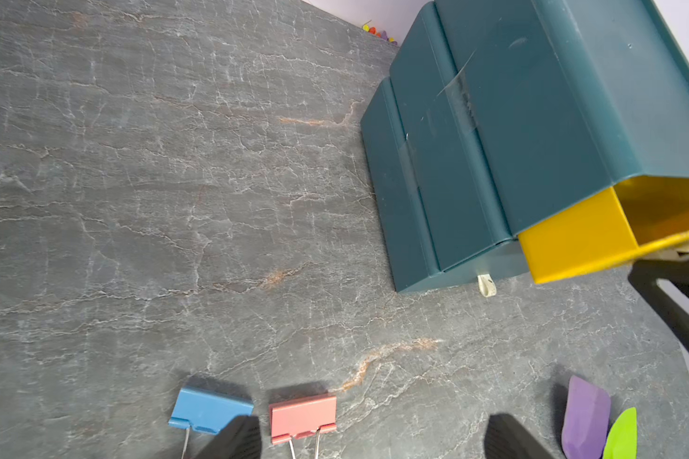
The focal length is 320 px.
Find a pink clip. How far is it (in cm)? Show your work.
Position in the image: (299, 417)
Opposite edges: (270, 425), (336, 410)
Size in the image = sqrt((336 - 270)^2 + (425 - 410)^2) = 68 px
Actual size: about 5.1 cm
Depth = focal length * actual size / size in the image = 320 * 5.1 / 68 = 24.0 cm
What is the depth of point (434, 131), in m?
0.267
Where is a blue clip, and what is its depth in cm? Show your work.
Position in the image: (202, 411)
Opposite edges: (206, 432), (215, 394)
Size in the image = sqrt((215 - 206)^2 + (432 - 394)^2) = 39 px
Actual size: about 2.8 cm
Depth = focal length * actual size / size in the image = 320 * 2.8 / 39 = 23.0 cm
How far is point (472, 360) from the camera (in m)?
0.349
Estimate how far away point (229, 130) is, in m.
0.317
